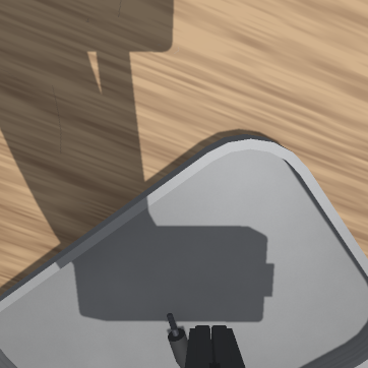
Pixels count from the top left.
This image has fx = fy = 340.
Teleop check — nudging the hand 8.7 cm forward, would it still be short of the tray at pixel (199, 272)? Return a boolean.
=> False
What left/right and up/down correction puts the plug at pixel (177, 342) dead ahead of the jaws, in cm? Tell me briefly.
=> About 1.6 cm left and 2.7 cm down.
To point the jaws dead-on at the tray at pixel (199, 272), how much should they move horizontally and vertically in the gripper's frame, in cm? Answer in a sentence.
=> Translate 0.4 cm left and 1.0 cm up.
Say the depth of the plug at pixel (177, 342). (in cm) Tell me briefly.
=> Approximately 18.7 cm.
